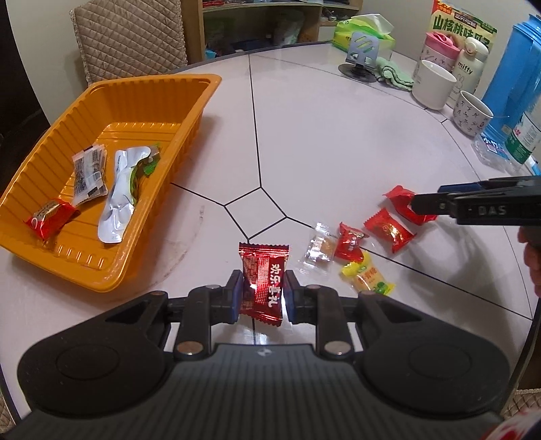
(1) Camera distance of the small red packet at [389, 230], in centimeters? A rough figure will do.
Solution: 22 centimeters
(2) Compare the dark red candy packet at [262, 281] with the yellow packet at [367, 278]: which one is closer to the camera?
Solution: the dark red candy packet
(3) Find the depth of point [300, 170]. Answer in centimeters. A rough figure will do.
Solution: 28 centimeters
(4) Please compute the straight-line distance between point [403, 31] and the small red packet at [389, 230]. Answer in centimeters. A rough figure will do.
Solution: 124 centimeters
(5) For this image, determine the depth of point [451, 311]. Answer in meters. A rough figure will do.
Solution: 0.19 meters
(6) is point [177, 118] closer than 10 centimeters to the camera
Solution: no
